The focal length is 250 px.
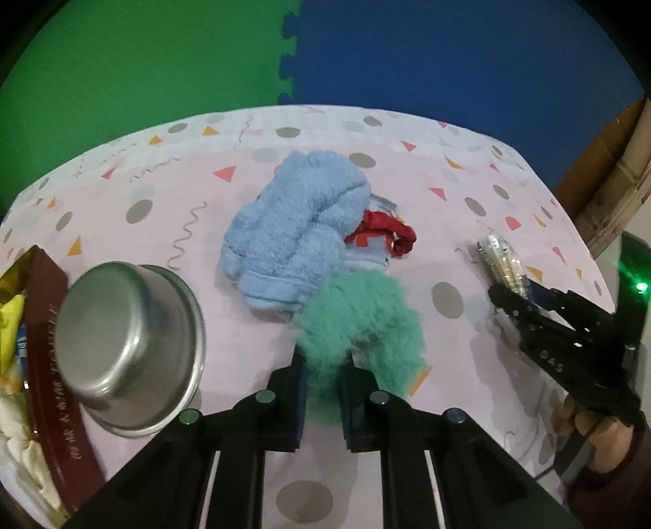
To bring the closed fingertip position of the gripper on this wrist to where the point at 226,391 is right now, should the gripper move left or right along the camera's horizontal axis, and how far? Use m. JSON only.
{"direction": "left", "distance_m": 0.056}

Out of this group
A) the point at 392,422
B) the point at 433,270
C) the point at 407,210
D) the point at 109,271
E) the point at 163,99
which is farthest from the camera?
the point at 163,99

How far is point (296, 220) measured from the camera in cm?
13.6

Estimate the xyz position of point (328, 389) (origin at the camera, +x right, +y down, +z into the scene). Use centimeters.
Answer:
(0.3, 5.2, 11.0)

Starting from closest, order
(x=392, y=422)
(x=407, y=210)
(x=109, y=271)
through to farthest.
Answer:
1. (x=392, y=422)
2. (x=109, y=271)
3. (x=407, y=210)

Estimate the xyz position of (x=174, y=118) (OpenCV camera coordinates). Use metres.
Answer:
(-0.236, -0.260, 0.289)

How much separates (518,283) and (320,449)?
0.207m

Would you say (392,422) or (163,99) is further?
(163,99)

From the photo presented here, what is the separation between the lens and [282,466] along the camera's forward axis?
0.359 feet

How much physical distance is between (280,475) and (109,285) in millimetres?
148

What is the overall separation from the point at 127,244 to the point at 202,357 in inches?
5.04

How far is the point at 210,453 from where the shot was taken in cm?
6.4

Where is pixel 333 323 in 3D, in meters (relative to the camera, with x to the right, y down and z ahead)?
(0.005, 0.020, 0.113)

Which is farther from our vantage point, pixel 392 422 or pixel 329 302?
pixel 329 302

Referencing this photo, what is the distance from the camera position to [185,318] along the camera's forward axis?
0.139 m

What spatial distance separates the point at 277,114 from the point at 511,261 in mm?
349

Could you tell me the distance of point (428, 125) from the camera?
35.7 centimetres

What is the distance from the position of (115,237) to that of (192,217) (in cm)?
8.3

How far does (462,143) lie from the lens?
35.1 cm

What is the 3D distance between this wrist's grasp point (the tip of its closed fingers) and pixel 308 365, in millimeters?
22

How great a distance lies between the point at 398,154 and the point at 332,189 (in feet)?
0.649

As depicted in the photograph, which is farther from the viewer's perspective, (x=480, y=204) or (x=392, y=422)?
(x=480, y=204)

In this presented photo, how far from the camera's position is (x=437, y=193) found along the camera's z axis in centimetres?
25.0

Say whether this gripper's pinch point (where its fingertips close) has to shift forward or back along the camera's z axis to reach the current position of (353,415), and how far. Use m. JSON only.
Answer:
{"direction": "back", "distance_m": 0.057}

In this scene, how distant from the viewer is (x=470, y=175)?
11.53 inches

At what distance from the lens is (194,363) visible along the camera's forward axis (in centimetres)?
13.2

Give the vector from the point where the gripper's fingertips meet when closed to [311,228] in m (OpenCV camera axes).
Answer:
(-0.006, -0.064, 0.013)
